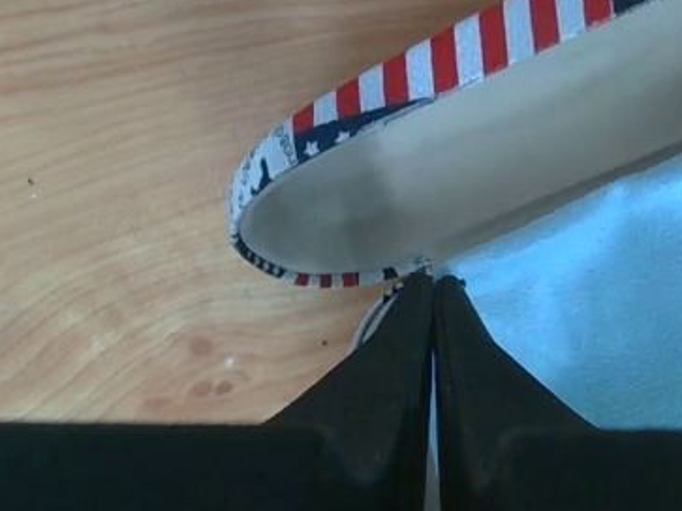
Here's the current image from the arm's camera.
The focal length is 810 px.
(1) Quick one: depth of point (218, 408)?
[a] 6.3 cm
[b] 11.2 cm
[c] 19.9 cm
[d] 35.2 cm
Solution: [c]
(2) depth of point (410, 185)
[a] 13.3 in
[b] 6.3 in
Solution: [b]
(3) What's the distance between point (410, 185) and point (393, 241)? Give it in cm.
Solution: 1.4 cm
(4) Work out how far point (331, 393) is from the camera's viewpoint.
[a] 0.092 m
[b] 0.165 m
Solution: [a]
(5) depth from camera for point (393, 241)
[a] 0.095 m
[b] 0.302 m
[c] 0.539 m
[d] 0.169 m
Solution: [d]
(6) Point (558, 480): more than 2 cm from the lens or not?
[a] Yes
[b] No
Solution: [a]
